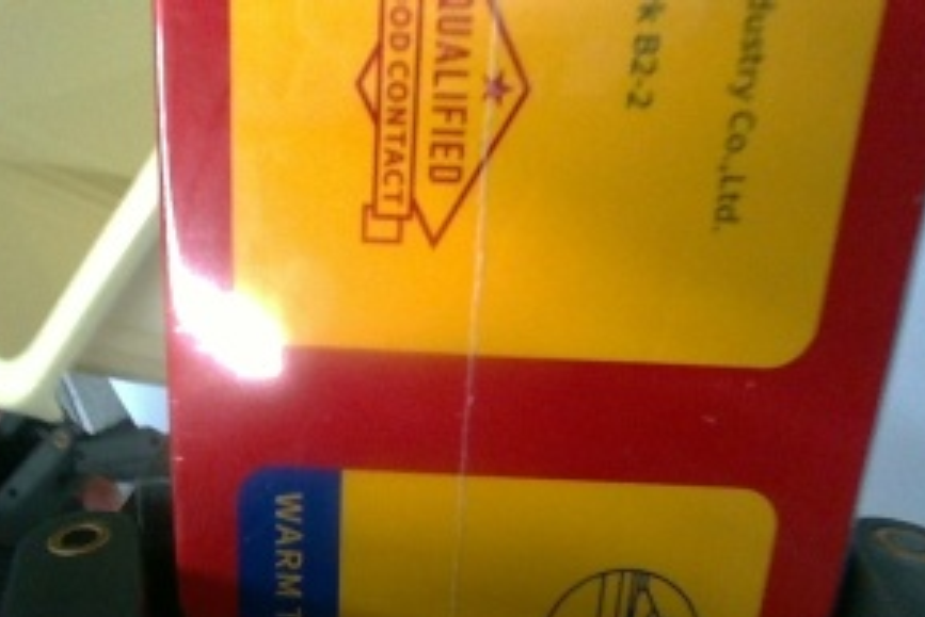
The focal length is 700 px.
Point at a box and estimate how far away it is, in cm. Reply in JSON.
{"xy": [532, 385], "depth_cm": 6.1}
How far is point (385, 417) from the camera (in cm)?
6.2
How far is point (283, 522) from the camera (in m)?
0.065
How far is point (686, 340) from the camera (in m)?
0.059
